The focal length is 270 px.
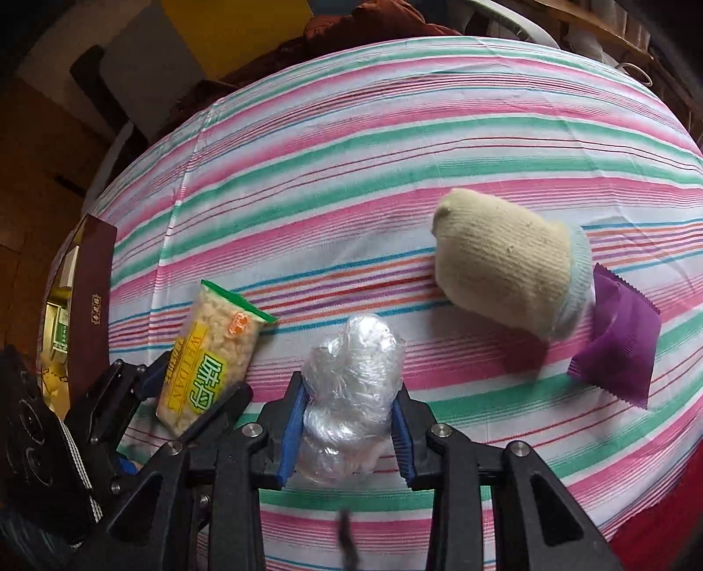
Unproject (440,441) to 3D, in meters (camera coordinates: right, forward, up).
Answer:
(0.029, 0.071, -0.041)

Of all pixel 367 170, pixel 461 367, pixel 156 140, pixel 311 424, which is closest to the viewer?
pixel 311 424

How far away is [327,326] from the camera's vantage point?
142 millimetres

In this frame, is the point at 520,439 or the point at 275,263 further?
the point at 275,263

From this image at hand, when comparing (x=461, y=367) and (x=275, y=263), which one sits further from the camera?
(x=275, y=263)

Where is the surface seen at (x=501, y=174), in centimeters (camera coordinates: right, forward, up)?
(9.8, 13.3, 8.3)

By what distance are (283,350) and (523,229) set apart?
5.19 inches

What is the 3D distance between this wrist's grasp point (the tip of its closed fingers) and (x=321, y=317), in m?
0.04

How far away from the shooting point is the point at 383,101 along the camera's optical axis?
17.3cm

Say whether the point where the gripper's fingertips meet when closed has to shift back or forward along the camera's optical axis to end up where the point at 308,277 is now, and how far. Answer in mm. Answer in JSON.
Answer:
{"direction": "forward", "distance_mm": 23}

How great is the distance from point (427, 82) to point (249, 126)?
17.6 cm

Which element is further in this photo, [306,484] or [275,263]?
[275,263]

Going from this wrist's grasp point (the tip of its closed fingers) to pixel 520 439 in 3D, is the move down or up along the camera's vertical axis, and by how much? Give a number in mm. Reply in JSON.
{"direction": "down", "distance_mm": 28}

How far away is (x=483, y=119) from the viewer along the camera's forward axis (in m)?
0.14

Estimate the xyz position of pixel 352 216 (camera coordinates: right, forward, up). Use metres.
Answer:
(0.004, 0.153, 0.053)

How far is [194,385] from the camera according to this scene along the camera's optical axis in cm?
13.3

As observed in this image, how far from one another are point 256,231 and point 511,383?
17.8cm

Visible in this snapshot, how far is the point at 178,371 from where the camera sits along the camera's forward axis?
13.7cm

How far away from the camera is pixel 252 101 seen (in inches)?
9.03

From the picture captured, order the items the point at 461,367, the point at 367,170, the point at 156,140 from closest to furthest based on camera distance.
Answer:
the point at 461,367 < the point at 367,170 < the point at 156,140

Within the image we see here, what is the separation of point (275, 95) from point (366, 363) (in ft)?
0.95

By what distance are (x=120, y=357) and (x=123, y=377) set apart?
94 millimetres

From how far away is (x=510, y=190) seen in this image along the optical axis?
130 mm

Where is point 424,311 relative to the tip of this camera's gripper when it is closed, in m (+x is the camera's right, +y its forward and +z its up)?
(0.038, 0.001, 0.034)

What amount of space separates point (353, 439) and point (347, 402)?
15mm

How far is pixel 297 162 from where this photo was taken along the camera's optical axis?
17.9 centimetres

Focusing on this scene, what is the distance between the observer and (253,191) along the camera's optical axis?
0.18m
